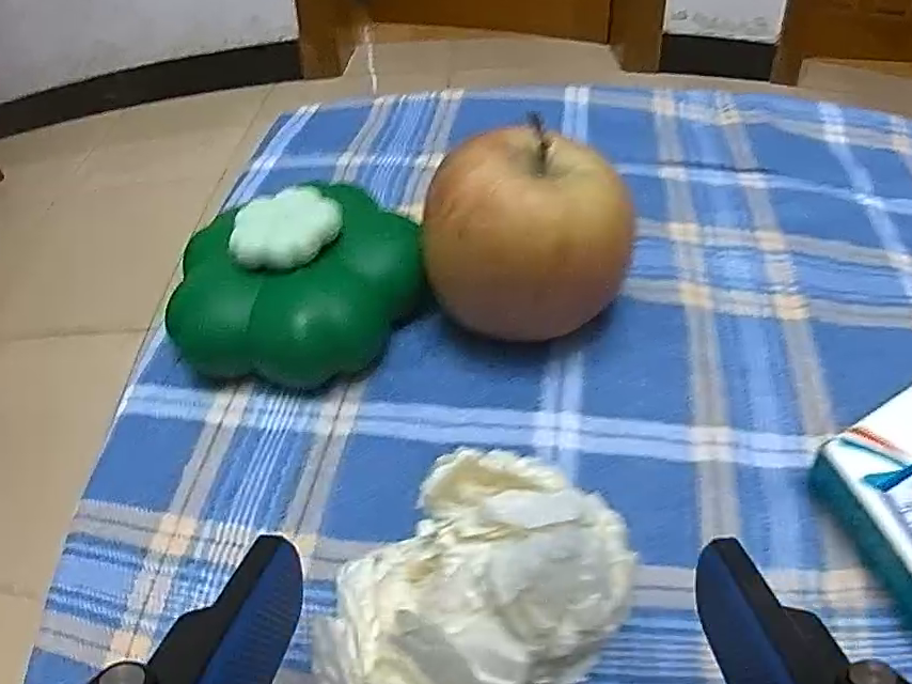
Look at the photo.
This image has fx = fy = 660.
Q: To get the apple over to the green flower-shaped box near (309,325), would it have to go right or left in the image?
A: left
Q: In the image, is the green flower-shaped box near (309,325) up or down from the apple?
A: down
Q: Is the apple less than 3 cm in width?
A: No.
